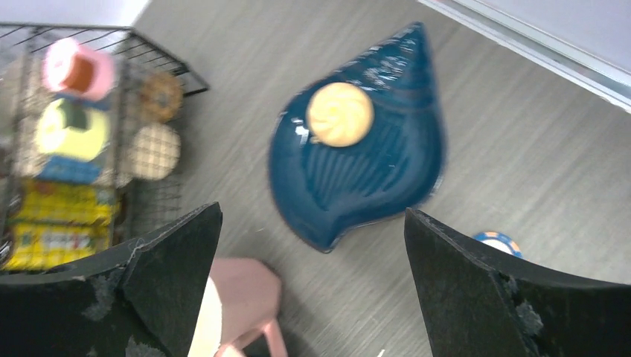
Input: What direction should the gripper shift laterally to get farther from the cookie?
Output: left
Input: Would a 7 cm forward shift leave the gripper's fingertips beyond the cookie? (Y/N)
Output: N
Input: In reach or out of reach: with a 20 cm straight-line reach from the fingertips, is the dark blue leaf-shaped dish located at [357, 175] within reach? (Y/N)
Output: Y
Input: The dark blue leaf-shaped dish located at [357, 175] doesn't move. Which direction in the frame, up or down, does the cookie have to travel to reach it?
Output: down
